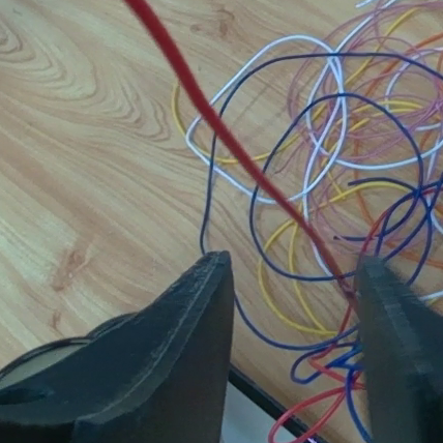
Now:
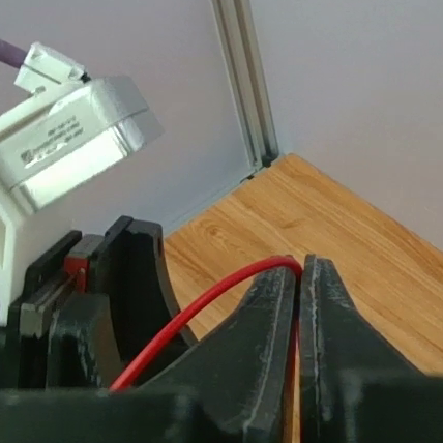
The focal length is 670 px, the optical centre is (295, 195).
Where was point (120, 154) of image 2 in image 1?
moved
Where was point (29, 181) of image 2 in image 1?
moved
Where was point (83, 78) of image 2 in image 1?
moved
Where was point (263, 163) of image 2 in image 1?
out of view
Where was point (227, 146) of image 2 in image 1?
out of view
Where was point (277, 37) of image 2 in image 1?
out of view
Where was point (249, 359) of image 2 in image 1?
on the gripper
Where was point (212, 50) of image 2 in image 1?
out of view
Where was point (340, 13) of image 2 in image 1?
out of view
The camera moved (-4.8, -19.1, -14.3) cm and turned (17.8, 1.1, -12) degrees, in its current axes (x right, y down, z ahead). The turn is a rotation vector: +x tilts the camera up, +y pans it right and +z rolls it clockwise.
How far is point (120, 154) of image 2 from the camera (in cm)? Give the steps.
Match in image 1: it moved, so can't triangulate
Depth by eye ≈ 19.8 cm
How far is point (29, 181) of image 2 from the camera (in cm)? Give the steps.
Match in image 1: it moved, so can't triangulate
Depth by eye ≈ 19.9 cm
